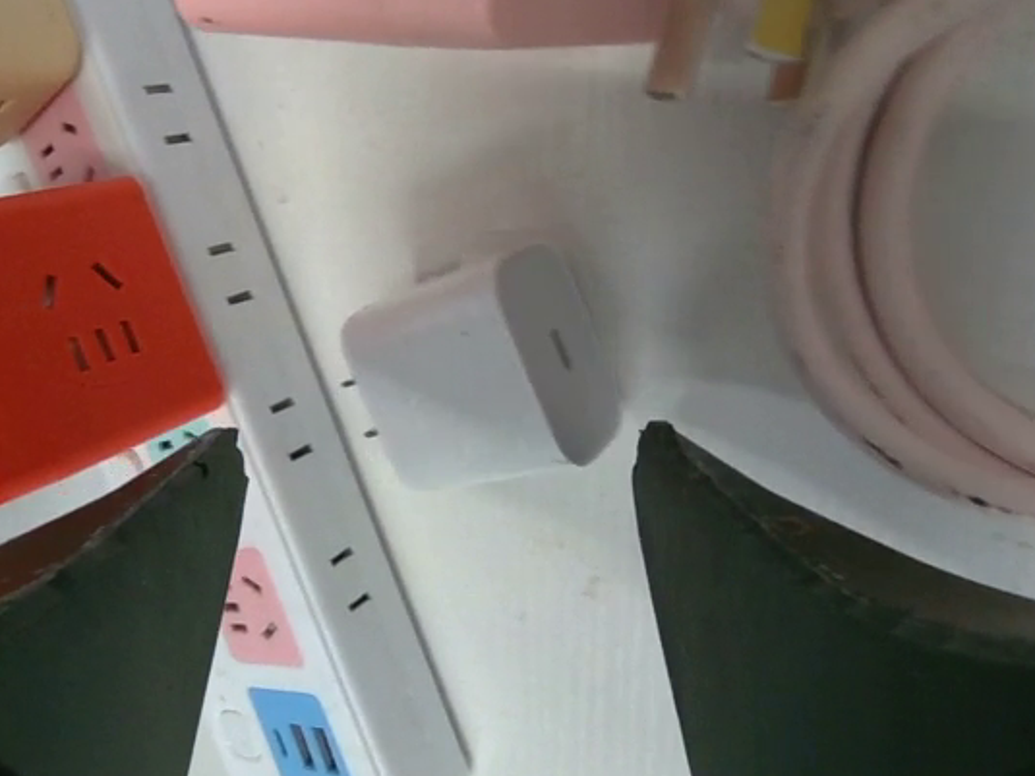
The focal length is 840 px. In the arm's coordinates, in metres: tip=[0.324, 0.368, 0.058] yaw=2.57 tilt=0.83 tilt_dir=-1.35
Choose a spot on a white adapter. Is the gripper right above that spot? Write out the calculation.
White adapter: at (476, 355)
Going straight down, the gripper lands at: (474, 413)
Error right in the image ≈ 0.000 m
Error up in the image ≈ 0.012 m
Image right, in the arm's axes = (cos(yaw), sin(yaw)) = (cos(2.57), sin(2.57)) = (-0.841, 0.541)
Image up, in the arm's axes = (-sin(yaw), cos(yaw)) = (-0.541, -0.841)
Move = error right * image right + error up * image up = 0.000 * (-0.841, 0.541) + 0.012 * (-0.541, -0.841) = (-0.006, -0.010) m
Target = tip + move = (0.324, 0.368) + (-0.006, -0.010) = (0.318, 0.358) m
Distance to move = sqrt((-0.006)^2 + (-0.010)^2) = 0.012 m
Lined up (within 0.02 m)? 0.012 < 0.02, so yes
